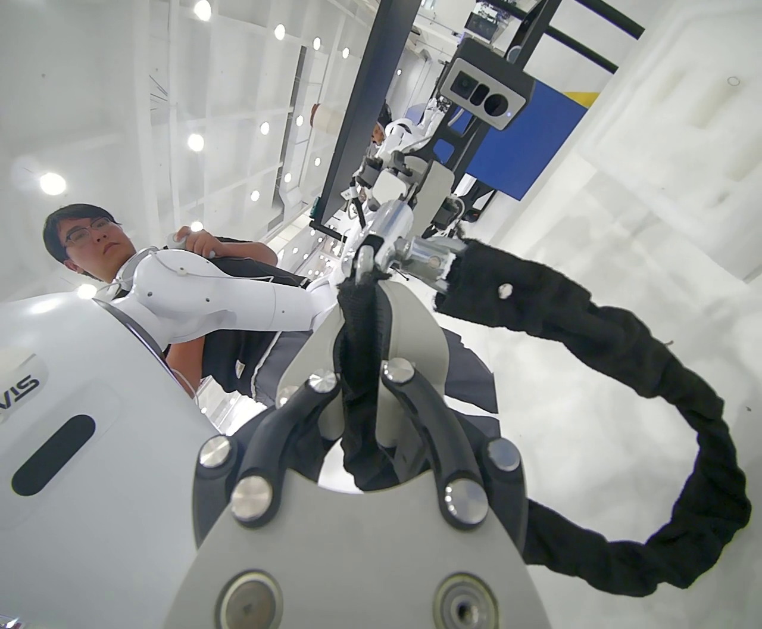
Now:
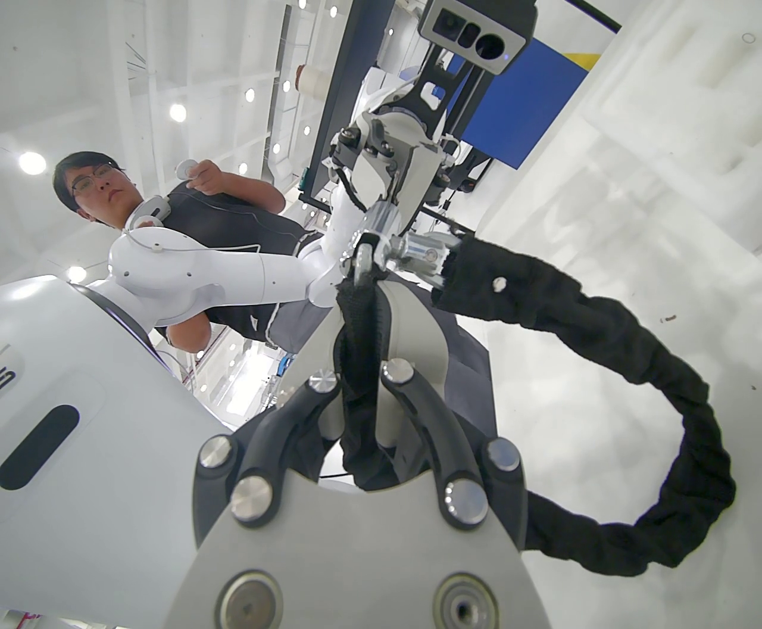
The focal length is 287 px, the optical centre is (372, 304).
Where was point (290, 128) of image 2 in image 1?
[301, 159]
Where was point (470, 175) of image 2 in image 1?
[474, 205]
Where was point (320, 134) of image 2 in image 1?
[332, 165]
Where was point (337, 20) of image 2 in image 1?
[349, 61]
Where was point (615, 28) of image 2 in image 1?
[612, 69]
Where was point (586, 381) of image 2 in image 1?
[589, 406]
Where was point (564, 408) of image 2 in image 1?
[568, 432]
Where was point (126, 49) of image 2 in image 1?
[150, 81]
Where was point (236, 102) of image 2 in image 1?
[251, 134]
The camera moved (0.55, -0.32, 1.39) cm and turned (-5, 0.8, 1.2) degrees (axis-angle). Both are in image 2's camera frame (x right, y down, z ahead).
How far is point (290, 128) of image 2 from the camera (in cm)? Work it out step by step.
Same point in image 1: (301, 159)
Lens distortion: small
Without the rotation = (301, 159) rotated by (5, -0.8, -1.2) degrees = (290, 127)
Shift in y = 127 - 128 = -1 px, too small to triangulate
Depth by eye: about 528.7 cm
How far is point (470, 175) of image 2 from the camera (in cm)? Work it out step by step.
Same point in image 1: (474, 205)
Lens distortion: small
Without the rotation = (474, 205) rotated by (5, -0.8, -1.2) degrees = (471, 174)
Shift in x = 471 - 470 = 1 px, too small to triangulate
Depth by eye: about 224.0 cm
